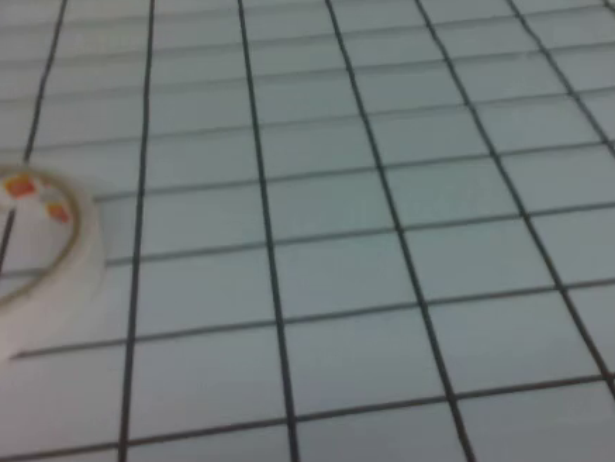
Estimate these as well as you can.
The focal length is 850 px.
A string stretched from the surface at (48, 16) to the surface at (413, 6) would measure 201 millimeters.
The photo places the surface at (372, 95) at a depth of 400 millimeters.
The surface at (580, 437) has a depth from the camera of 249 millimeters.
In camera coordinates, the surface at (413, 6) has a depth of 471 millimeters.
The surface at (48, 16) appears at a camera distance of 472 millimeters.
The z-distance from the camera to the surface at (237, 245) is 320 millimeters.
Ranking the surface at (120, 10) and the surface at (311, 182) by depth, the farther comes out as the surface at (120, 10).
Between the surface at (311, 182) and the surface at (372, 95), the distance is 74 millimeters.
